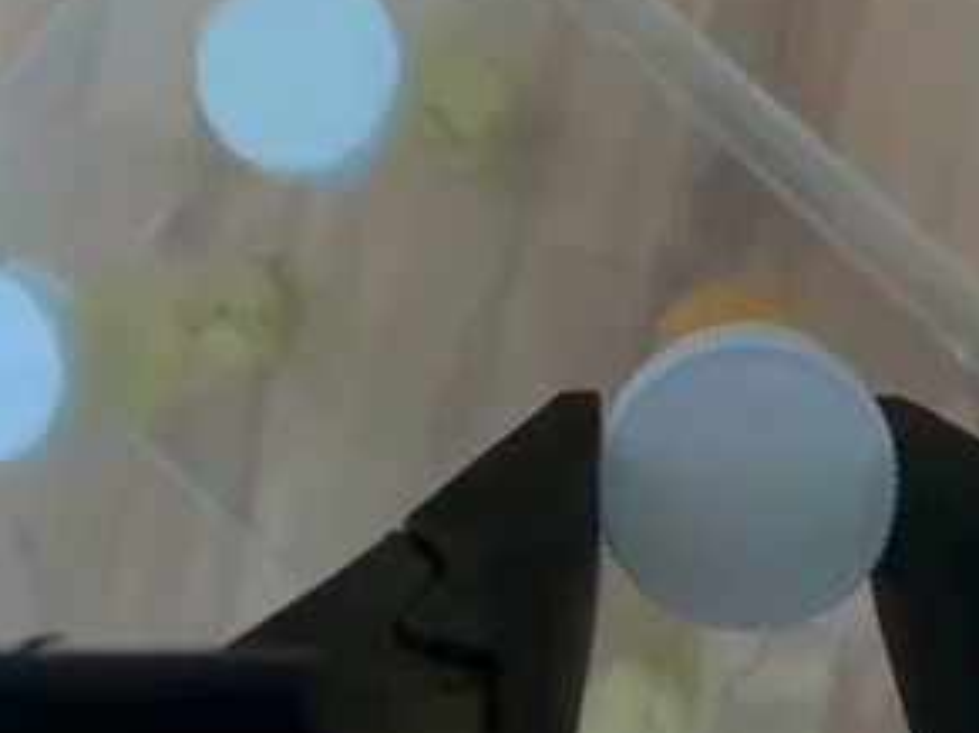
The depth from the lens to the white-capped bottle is 10.0 centimetres.
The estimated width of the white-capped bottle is 2.8 centimetres.
